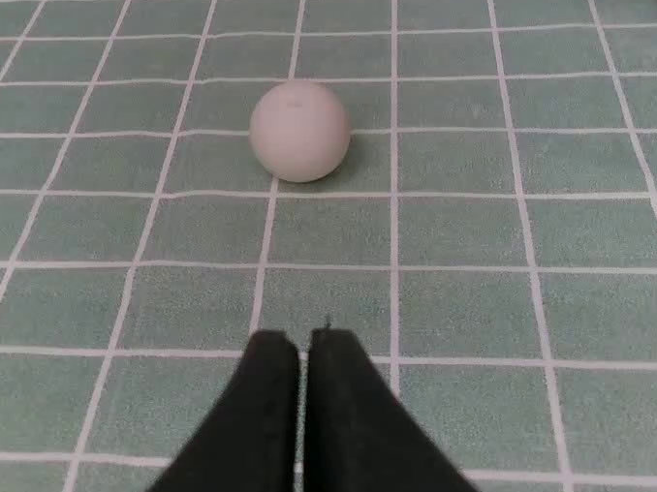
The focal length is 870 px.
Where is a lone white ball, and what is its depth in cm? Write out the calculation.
Pixel: (298, 133)
Endpoints: (277, 86), (322, 177)
Size in the image = sqrt((322 - 277)^2 + (177 - 86)^2) = 102 px
Actual size: about 4.8 cm
Distance = focal length * actual size / size in the image = 870 * 4.8 / 102 = 40.9 cm
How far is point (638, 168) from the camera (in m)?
0.42
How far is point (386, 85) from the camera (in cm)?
48.5
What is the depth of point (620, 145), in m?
0.43
